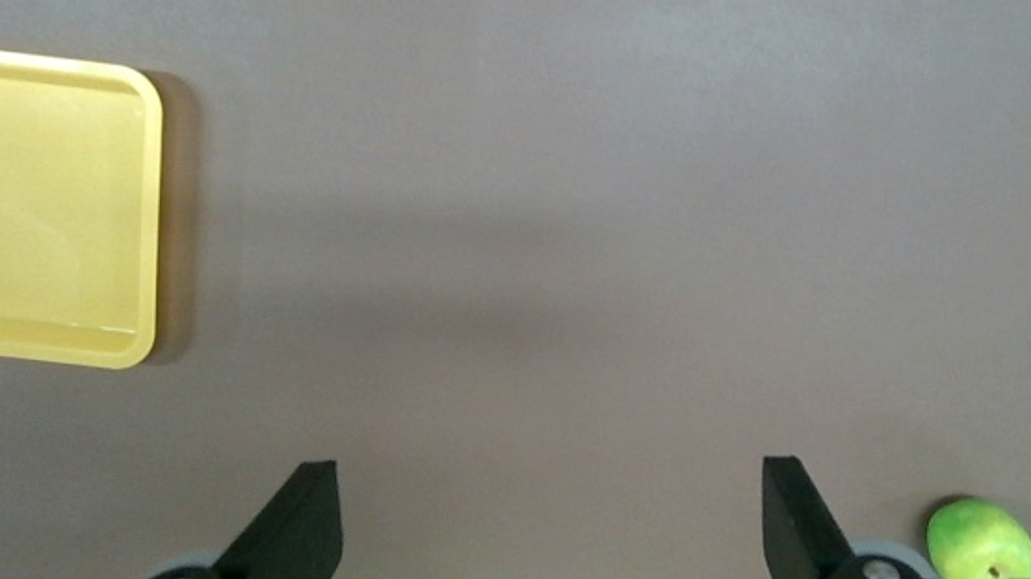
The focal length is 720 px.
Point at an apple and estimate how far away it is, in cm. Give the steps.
Pixel: (981, 546)
Opposite edges: (937, 570), (1020, 525)
Size in the image = sqrt((1020 - 937)^2 + (570 - 525)^2) = 94 px
Actual size: about 8.0 cm
Distance = focal length * actual size / size in the image = 720 * 8.0 / 94 = 61.3 cm
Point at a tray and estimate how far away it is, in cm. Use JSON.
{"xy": [145, 218], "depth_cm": 60.0}
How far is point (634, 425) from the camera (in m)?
0.657
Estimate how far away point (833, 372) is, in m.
0.645
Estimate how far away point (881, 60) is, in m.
0.603
